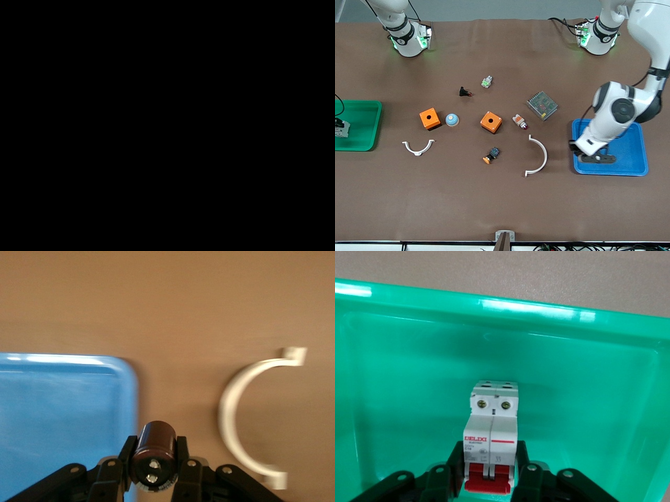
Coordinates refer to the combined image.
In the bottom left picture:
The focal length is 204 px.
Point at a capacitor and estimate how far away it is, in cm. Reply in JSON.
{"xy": [154, 452], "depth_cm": 11.9}
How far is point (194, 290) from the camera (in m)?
0.277
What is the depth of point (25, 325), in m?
0.269
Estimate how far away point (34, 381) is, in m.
0.273
